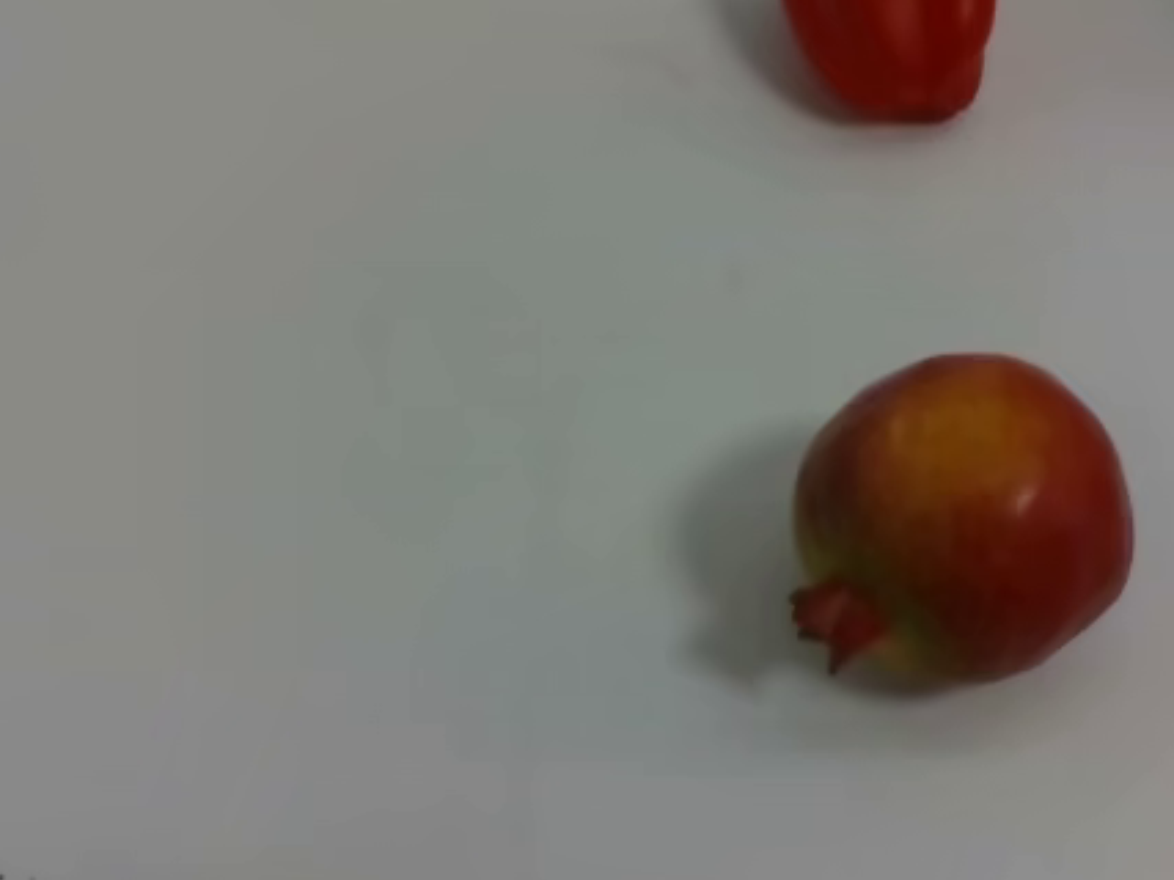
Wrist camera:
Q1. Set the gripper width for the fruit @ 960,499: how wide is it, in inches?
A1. approx. 3.0 inches

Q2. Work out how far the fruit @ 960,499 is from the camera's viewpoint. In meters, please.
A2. approx. 0.370 meters

